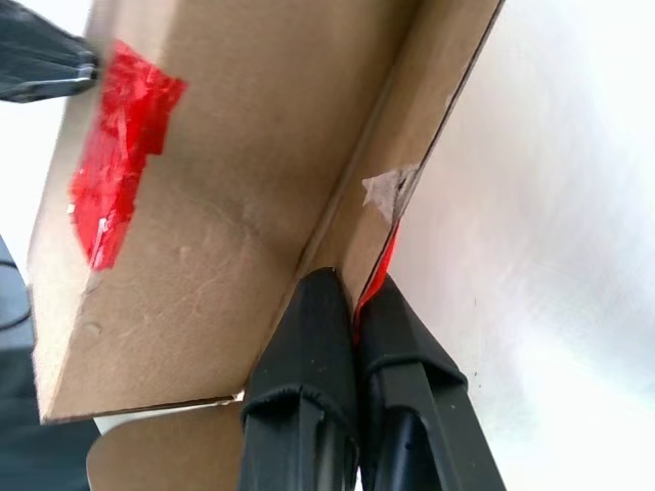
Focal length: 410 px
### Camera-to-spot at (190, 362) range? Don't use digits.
one hundred six millimetres

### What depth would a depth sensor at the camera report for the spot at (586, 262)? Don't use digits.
one hundred twelve millimetres

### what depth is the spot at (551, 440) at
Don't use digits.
one hundred seventeen millimetres

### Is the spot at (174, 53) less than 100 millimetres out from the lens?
yes

